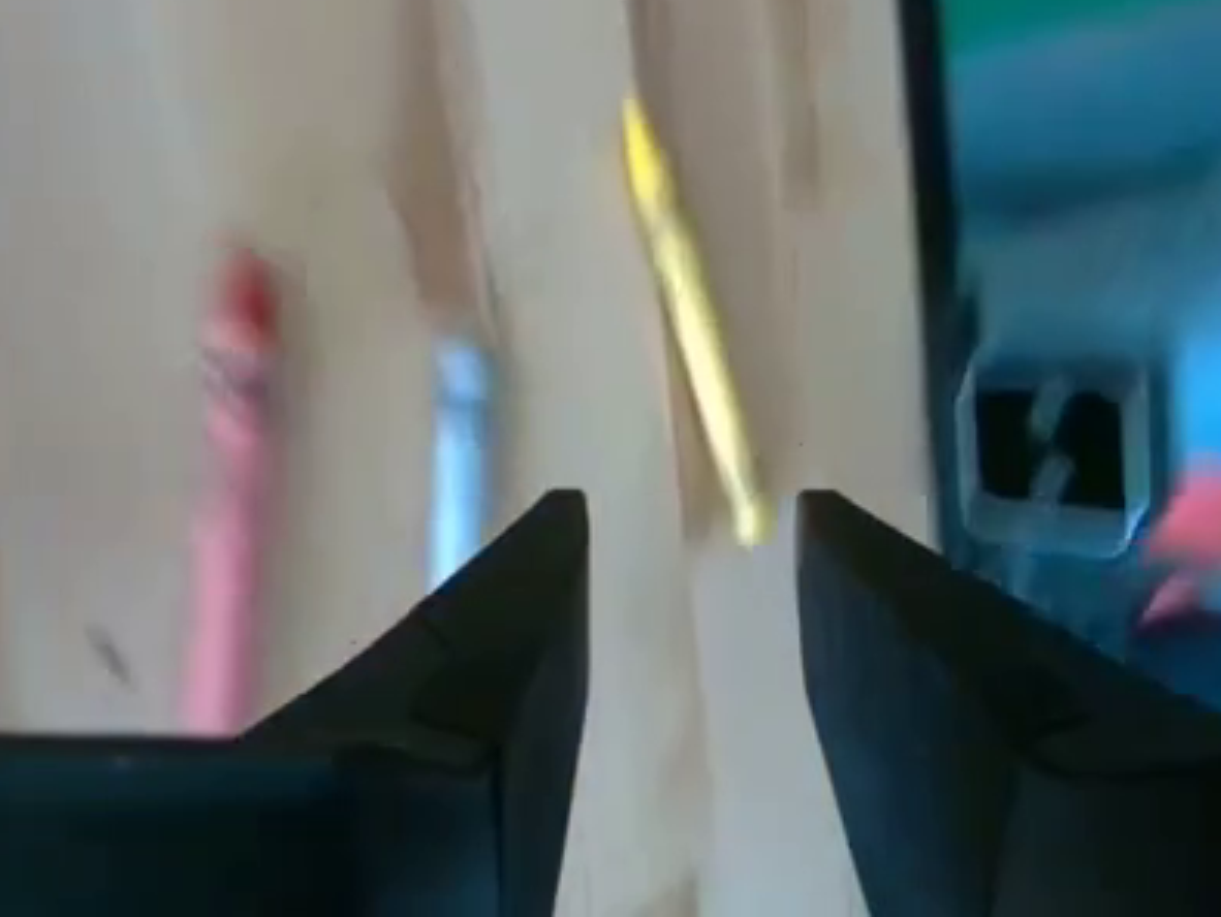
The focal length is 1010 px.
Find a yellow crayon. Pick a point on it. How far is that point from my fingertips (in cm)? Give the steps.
Where the fingertips would meet: at (703, 542), depth ≈ 11.0 cm
Yellow crayon: at (670, 246), depth ≈ 20.5 cm
Ahead = object depth - fingertip depth = 20.5 - 11.0 = 9.5 cm
Right of the fingertips ≈ 0.2 cm
Down from the fingertips ≈ -4.4 cm
Total distance = sqrt(ahead^2 + right^2 + down^2) = sqrt(9.5^2 + 0.2^2 + (-4.4)^2) = 10.5 cm
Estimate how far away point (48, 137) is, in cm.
13.5
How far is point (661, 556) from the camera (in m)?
0.213
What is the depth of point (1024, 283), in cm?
27.9
